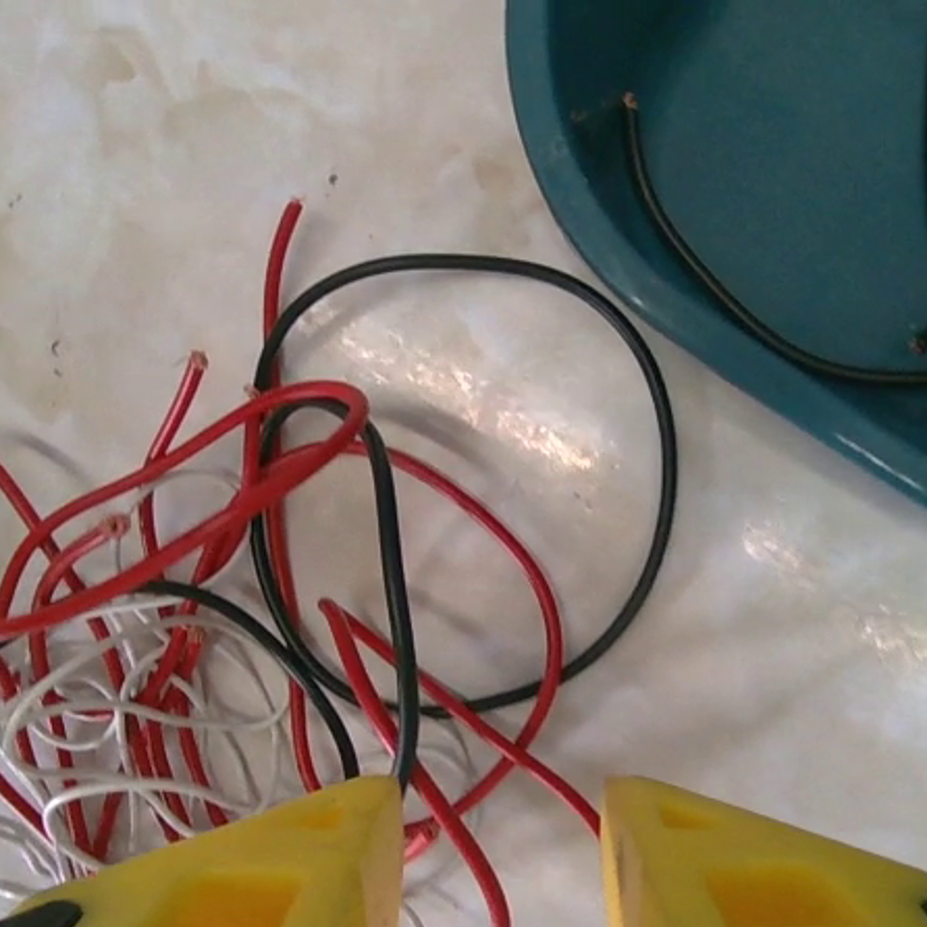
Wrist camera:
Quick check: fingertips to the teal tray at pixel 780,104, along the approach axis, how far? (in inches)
~4.2 in
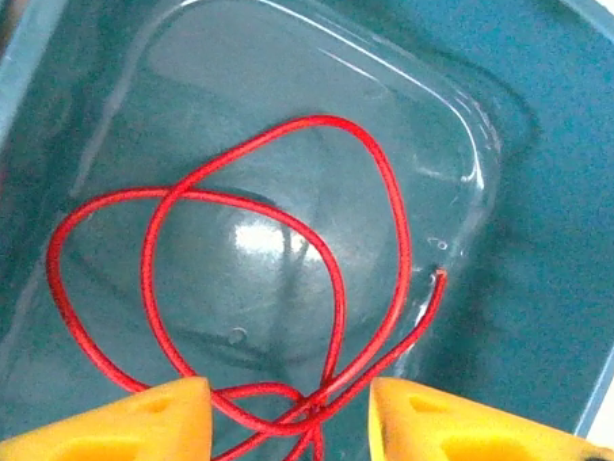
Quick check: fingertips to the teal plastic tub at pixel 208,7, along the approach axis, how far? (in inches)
~3.8 in
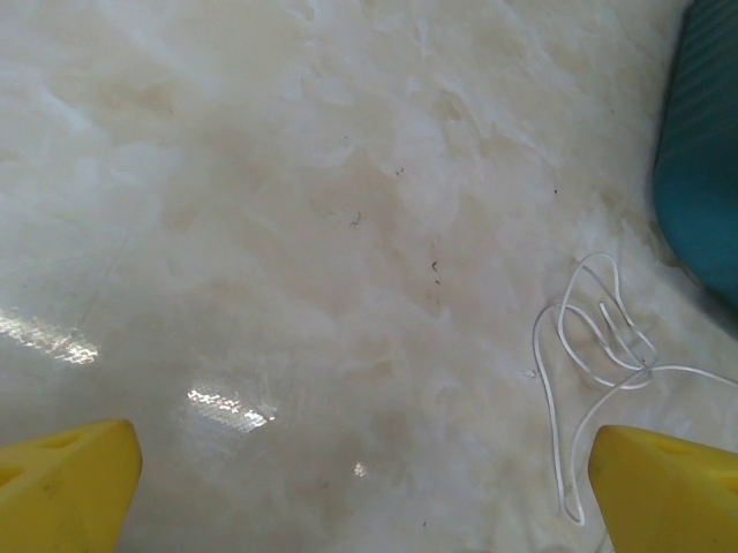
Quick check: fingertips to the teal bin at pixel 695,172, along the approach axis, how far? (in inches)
~5.5 in
